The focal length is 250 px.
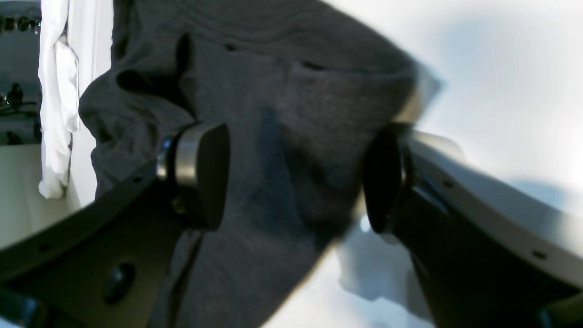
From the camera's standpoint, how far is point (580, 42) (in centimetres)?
7.2

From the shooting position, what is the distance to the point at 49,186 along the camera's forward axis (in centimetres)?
74.4

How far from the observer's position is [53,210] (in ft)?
2.667

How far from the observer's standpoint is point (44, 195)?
0.773m
